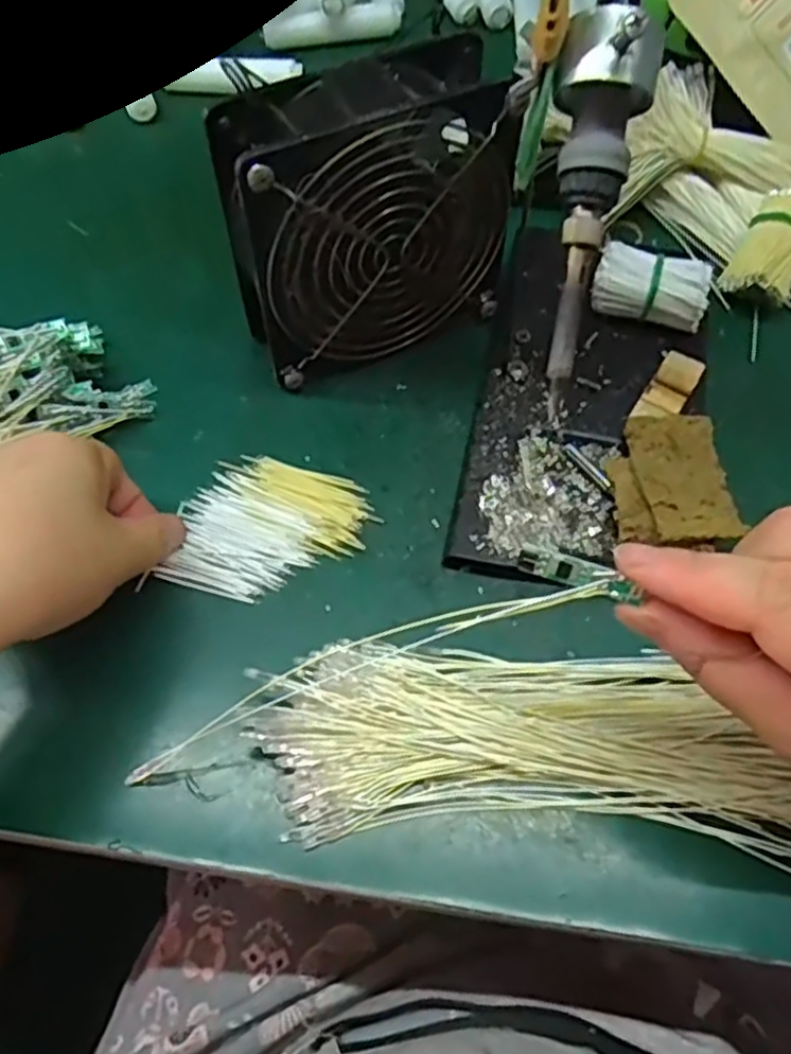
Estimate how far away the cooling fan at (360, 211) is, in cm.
33.7
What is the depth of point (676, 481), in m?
0.318
